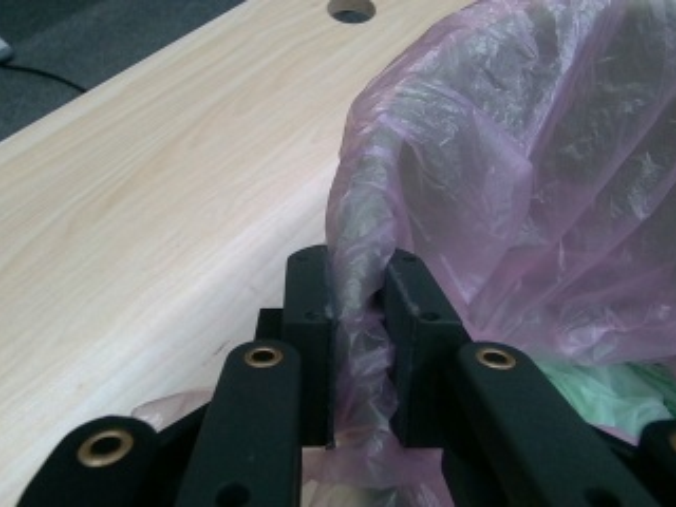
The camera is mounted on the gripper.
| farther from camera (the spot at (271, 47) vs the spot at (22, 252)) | The spot at (271, 47) |
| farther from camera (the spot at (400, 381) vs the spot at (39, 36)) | The spot at (39, 36) |
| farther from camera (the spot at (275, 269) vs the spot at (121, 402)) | The spot at (275, 269) |
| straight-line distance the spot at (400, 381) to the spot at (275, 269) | 24.2cm |
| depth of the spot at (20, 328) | 28.3cm |
